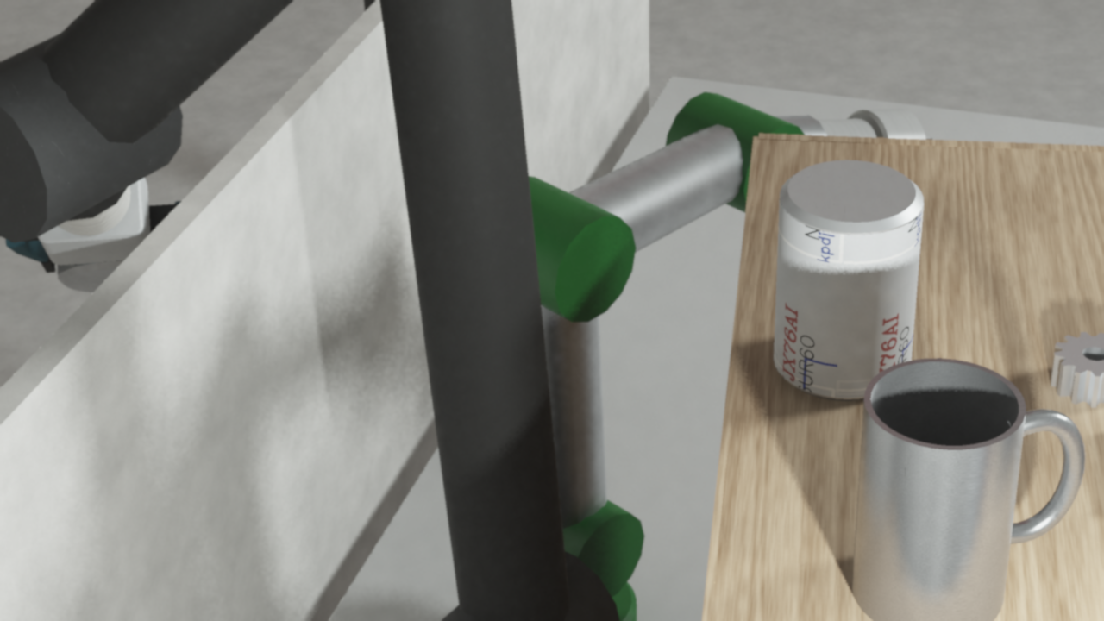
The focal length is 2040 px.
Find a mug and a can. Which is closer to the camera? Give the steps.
Mug: at (947, 494), depth ≈ 88.0 cm
Can: at (845, 276), depth ≈ 103.9 cm
Compare the depths: 88.0 < 103.9
Answer: mug
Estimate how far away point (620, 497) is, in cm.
174.6
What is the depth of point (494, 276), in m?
1.238
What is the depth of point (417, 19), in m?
1.153
